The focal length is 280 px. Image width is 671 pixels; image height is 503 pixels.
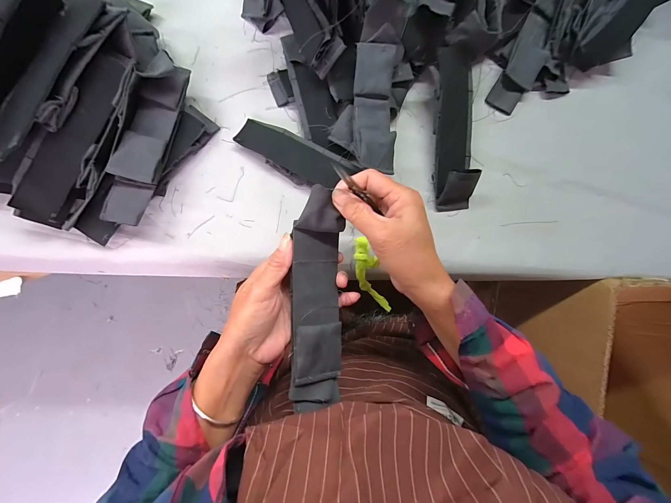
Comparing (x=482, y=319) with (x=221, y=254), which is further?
(x=221, y=254)

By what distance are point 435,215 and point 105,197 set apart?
1.287 ft

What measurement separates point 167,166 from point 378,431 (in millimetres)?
351

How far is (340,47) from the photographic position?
33.1 centimetres

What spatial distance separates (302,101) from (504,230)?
0.31 meters

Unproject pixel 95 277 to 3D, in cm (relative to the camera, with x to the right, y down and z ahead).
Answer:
(-86.3, 9.2, 101.4)

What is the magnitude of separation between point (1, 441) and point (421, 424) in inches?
58.30

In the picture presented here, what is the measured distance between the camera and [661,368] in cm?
64.9

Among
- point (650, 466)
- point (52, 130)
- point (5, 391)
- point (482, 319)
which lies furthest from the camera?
point (5, 391)

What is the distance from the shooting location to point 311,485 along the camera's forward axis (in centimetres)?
17.6

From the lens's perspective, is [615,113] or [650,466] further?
[650,466]

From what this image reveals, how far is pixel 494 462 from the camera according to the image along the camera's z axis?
183 mm

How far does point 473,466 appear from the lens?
0.19m

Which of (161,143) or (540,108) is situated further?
(540,108)

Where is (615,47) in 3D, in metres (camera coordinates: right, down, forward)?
(0.374, -0.272, 0.376)

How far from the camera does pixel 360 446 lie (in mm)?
187

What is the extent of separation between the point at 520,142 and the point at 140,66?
1.598ft

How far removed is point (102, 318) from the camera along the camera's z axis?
39.94 inches

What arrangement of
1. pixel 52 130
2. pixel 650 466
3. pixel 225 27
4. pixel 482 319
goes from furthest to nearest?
pixel 650 466 → pixel 225 27 → pixel 52 130 → pixel 482 319

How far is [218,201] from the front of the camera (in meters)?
0.36

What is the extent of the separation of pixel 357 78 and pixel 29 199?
38.1 centimetres

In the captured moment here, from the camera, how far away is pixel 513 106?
39.5 centimetres

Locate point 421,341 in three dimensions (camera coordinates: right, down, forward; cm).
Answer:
(10.6, 11.1, 34.8)
